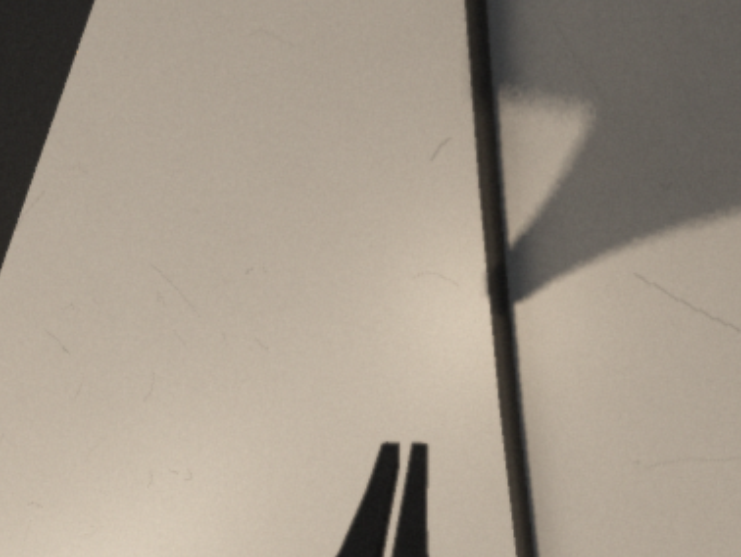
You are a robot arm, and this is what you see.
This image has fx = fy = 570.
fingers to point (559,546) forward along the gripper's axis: 0.033 meters.
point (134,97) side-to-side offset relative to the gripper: Left by 0.075 meters.
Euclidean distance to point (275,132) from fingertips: 0.081 meters.
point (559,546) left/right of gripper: Right.
